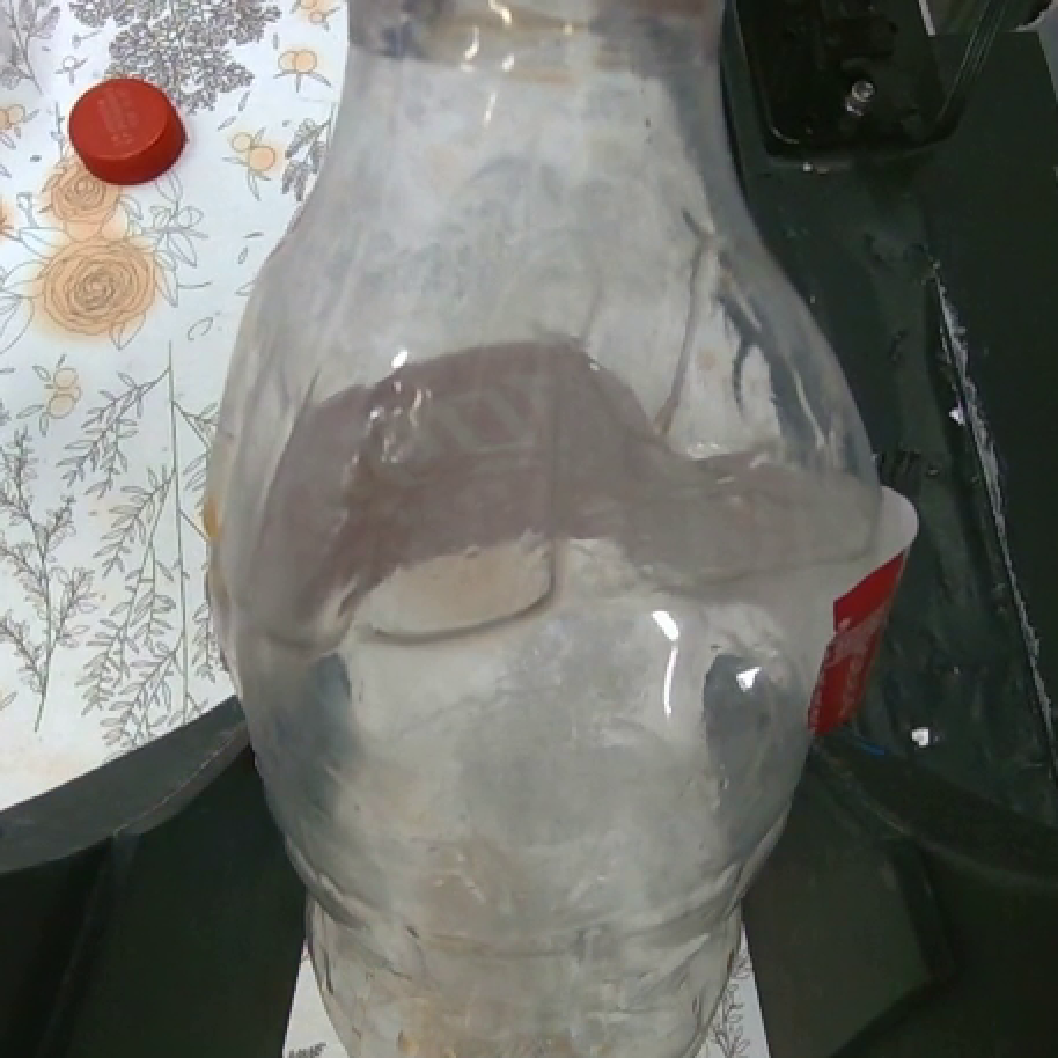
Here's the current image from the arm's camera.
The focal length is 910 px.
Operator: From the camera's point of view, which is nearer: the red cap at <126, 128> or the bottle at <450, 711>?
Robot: The bottle.
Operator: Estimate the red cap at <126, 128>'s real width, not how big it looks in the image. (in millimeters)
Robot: 39 millimeters.
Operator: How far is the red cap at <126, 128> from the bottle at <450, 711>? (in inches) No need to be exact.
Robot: 13 inches.
